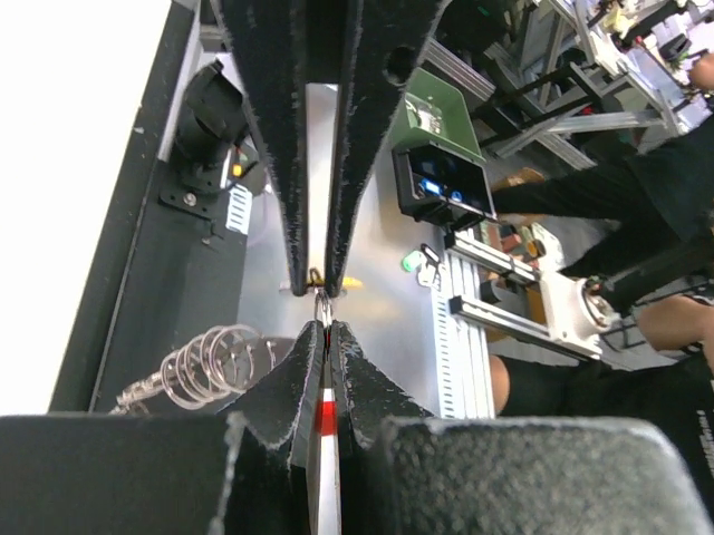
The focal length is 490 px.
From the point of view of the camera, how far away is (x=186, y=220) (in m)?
0.568

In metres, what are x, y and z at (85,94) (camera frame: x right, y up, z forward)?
(-0.316, 0.201, 0.545)

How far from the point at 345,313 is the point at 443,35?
221.6 centimetres

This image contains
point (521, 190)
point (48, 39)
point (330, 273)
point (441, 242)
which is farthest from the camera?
point (521, 190)

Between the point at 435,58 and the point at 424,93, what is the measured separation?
1.579 m

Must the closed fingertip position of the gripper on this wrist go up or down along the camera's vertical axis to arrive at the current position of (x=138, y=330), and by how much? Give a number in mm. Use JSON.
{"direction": "down", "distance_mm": 45}

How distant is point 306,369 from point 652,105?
3255 mm

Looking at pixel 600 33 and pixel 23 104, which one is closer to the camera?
pixel 23 104

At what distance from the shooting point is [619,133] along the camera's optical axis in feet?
10.782

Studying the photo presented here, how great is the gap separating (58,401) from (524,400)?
791 mm

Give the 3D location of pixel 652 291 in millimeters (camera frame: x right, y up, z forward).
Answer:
(542, -44, 905)

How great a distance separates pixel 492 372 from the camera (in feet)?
2.915

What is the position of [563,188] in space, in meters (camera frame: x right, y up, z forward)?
(0.784, 0.299, 1.868)

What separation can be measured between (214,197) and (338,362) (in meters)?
0.532

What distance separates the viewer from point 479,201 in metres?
0.888

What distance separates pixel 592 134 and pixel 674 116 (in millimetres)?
559

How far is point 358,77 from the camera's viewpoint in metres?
0.121

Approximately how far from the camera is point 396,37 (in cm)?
11.5

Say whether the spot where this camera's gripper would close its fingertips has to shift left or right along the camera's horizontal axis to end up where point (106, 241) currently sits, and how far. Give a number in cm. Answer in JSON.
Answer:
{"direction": "left", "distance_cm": 25.7}

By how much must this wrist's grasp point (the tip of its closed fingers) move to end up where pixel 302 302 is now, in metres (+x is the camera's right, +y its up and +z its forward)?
(-0.064, -0.026, 0.484)

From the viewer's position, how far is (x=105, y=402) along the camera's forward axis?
44.0 centimetres

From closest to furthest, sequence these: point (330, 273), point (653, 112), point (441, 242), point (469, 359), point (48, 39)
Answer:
point (330, 273), point (48, 39), point (469, 359), point (441, 242), point (653, 112)

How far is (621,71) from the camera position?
224.4 cm

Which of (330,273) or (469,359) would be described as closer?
(330,273)

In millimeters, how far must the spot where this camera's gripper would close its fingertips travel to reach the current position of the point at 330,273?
21

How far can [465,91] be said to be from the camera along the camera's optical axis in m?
2.614

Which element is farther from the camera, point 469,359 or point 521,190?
point 521,190
